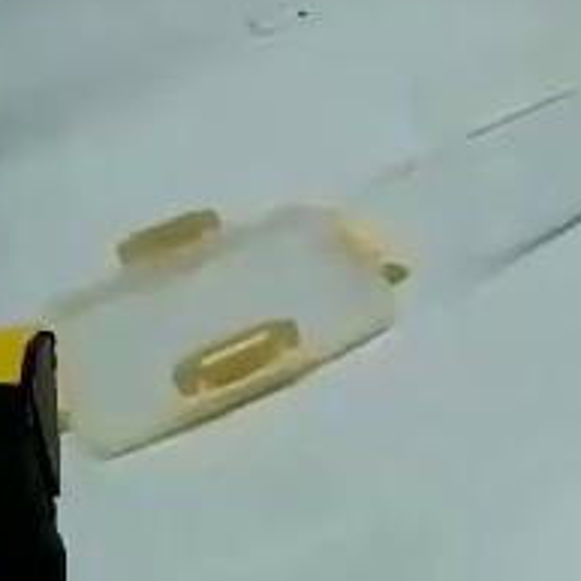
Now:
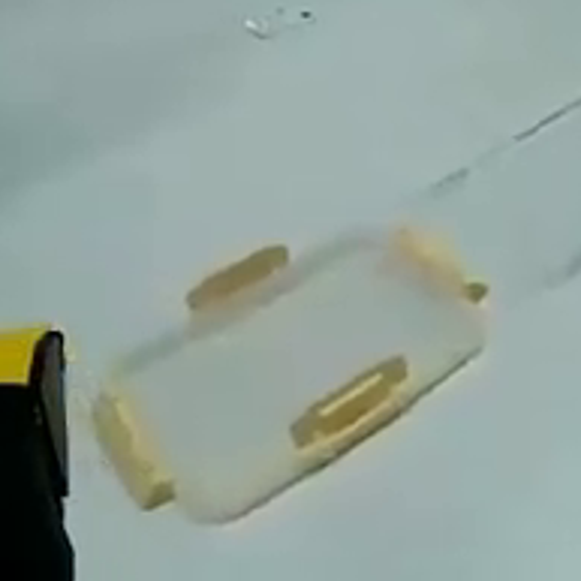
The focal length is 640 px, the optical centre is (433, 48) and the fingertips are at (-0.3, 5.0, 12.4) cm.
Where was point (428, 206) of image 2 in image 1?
[369, 192]
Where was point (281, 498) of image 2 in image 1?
[173, 440]
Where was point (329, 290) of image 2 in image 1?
[258, 259]
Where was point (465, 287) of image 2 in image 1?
[385, 268]
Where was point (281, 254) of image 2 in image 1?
[211, 219]
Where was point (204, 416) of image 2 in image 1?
[114, 358]
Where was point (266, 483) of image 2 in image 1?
[157, 425]
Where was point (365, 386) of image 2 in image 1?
[249, 343]
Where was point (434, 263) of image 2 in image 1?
[360, 244]
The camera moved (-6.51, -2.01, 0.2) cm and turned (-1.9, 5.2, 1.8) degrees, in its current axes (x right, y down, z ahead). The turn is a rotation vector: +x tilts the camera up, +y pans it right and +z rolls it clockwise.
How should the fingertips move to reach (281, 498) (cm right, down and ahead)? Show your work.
Same point in image 1: (173, 440)
Lens distortion: too large to triangulate
Depth by eye ~ 21.3 cm
Right of the camera ~ -6.4 cm
Down from the camera ~ 18.8 cm
Offset = (right, down, depth) - fingertips = (-6.4, 18.8, 21.3) - (-0.3, 5.0, 12.4) = (-6.1, 13.8, 8.9) cm
Would closing now pinch that exact spot? no
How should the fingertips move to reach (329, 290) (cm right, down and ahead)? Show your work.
Same point in image 1: (258, 259)
Lens distortion: significant, but it mostly cancels in the depth
Corrected for the turn = (258, 259) rotated by (1.9, -5.2, -1.8) degrees = (203, 248)
Disparity in x = 203 - 329 = -126 px
Pixels from centre = 203 - 433 = -230 px
Depth = (focal length * move right - pixels from centre * move ahead) / disparity = (640 * (-6.51) - (-230) * 0.2) / (-126) = (-4166.4 - (-46)) / (-126) = -4120.4 / (-126) = 32.7 cm
Right of the camera ~ -5.7 cm
Down from the camera ~ 13.1 cm
Offset = (right, down, depth) - fingertips = (-5.7, 13.1, 32.7) - (-0.3, 5.0, 12.4) = (-5.4, 8.1, 20.3) cm
Would closing now pinch that exact spot? no
